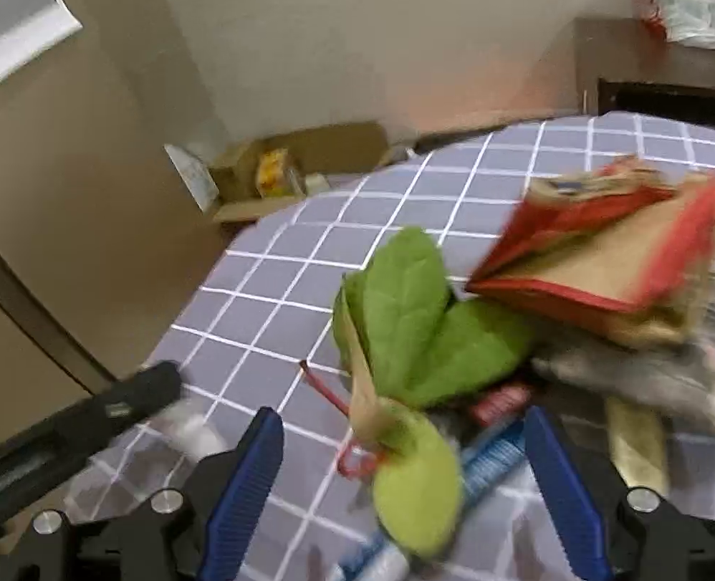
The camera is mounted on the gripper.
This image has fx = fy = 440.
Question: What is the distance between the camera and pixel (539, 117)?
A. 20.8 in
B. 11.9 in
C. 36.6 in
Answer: C

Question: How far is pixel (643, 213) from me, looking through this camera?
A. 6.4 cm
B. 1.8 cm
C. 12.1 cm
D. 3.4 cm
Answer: C

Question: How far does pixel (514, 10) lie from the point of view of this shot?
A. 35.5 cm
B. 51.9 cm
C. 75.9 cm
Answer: C

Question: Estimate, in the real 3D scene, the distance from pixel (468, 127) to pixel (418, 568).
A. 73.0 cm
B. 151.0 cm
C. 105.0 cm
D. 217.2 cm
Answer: C

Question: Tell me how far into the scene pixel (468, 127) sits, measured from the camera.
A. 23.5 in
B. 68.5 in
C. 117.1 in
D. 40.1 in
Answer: D

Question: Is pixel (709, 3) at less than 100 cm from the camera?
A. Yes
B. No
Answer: A

